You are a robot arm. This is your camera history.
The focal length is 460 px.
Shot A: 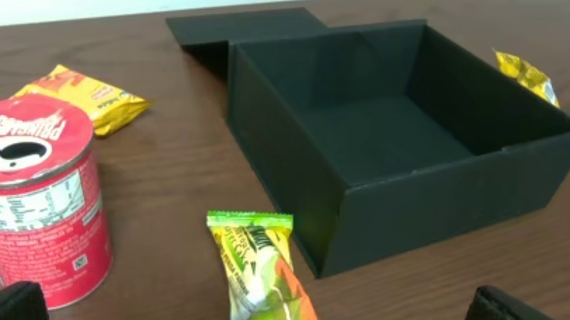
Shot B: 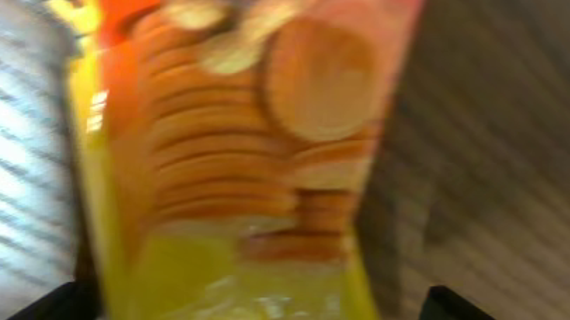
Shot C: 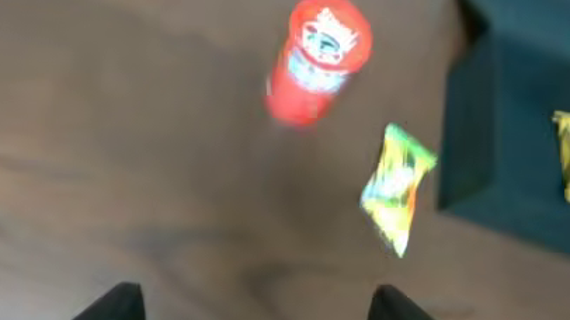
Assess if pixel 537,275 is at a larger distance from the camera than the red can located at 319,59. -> Yes
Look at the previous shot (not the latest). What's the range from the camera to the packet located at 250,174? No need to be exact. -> 6 cm
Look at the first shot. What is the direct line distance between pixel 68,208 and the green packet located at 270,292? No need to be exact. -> 11 cm
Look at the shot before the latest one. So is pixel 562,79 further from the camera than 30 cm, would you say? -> No
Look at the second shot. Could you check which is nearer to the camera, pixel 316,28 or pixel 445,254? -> Pixel 316,28
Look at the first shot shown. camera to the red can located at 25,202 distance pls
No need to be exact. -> 20 cm
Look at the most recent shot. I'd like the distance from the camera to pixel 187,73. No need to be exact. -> 44 cm
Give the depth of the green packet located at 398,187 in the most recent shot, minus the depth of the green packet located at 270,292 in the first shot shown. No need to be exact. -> 17 cm
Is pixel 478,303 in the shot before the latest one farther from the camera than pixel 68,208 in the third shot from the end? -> No
